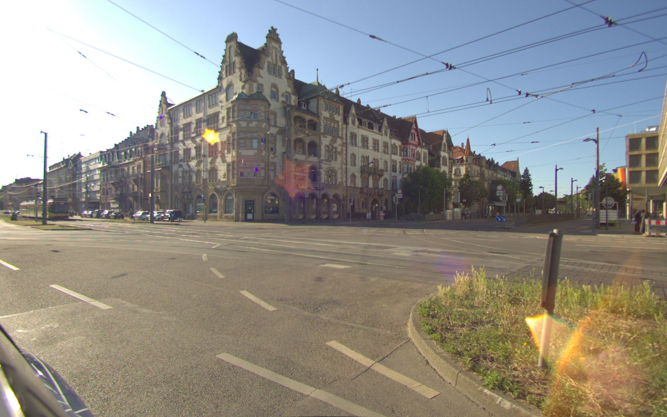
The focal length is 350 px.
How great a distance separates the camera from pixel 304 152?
159ft

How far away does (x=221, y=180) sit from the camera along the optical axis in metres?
47.8

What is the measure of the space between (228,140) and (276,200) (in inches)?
402

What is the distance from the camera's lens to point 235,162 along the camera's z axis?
4382 centimetres

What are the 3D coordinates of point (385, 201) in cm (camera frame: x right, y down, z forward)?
(1135, -107, 6851)

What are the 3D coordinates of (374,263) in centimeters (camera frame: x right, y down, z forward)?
(135, 160, 1008)

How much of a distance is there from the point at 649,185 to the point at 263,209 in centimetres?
8742

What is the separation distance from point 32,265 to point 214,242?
782 centimetres

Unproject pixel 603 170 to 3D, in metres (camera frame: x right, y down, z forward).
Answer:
(26.40, -3.40, 33.27)

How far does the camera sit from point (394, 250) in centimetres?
1391

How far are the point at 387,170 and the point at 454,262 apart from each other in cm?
5913

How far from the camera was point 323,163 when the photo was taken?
51.1m

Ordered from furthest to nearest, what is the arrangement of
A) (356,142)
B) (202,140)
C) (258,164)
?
(356,142) > (202,140) > (258,164)

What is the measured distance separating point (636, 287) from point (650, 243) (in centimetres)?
1435

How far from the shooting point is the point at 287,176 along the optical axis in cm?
4087

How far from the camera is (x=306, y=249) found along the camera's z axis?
1393cm

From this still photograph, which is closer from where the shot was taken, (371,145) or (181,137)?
(181,137)

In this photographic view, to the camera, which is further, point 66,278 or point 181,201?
point 181,201

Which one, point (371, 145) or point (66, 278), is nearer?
point (66, 278)

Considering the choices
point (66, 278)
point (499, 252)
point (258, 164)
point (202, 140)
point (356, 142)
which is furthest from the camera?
point (356, 142)

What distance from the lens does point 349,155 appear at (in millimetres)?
59019

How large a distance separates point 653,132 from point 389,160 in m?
62.2

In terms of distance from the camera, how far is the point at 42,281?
759 cm
